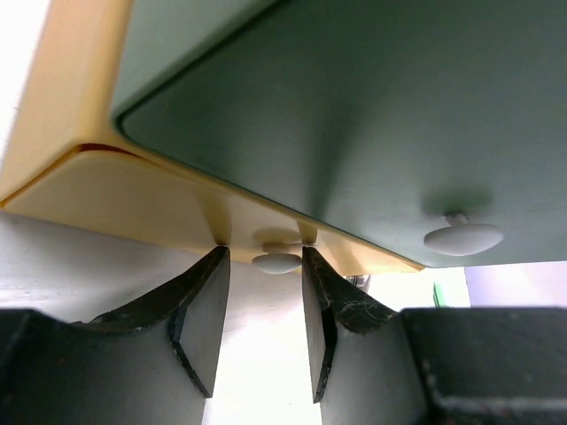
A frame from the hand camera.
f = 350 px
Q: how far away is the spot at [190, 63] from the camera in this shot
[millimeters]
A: 51
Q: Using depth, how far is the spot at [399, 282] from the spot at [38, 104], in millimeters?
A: 330
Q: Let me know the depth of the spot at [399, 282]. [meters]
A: 0.349
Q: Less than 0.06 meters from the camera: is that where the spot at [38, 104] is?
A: Nope.
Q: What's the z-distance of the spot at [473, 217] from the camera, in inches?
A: 4.2
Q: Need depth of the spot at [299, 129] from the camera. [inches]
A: 2.6
